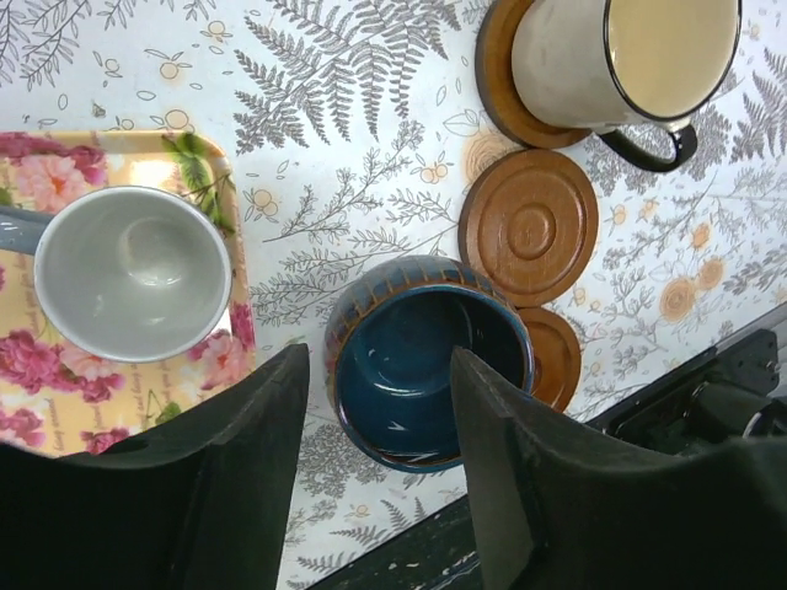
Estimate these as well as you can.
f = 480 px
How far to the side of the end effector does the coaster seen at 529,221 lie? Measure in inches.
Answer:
4.0 in to the right, roughly.
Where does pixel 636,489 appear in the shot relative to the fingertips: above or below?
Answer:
Pixel 636,489 appears below the fingertips in the shot.
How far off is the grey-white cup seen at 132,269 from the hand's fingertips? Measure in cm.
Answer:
It measures 17.7 cm.
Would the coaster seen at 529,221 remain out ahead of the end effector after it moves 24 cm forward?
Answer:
no
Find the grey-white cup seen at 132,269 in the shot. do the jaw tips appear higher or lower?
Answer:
In the shot, the jaw tips appear lower than the grey-white cup seen at 132,269.
